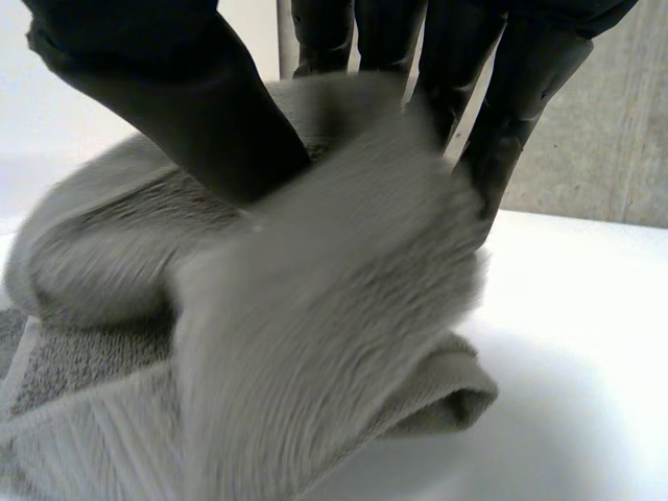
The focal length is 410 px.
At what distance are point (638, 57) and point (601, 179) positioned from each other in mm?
132

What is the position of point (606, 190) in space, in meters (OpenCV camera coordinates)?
(0.330, -0.068, 0.486)

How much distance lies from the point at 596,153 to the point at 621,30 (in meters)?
0.13

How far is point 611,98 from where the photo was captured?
0.46m

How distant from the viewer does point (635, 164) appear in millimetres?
462

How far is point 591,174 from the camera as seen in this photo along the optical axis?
493 mm

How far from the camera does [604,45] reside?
456 millimetres

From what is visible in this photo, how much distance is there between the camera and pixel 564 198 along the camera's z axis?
20.38 inches

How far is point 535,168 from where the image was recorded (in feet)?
1.75

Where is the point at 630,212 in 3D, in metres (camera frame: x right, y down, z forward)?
(0.350, -0.040, 0.475)

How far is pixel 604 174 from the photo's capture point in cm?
48.4

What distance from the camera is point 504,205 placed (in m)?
0.57

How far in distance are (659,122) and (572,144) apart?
84 mm
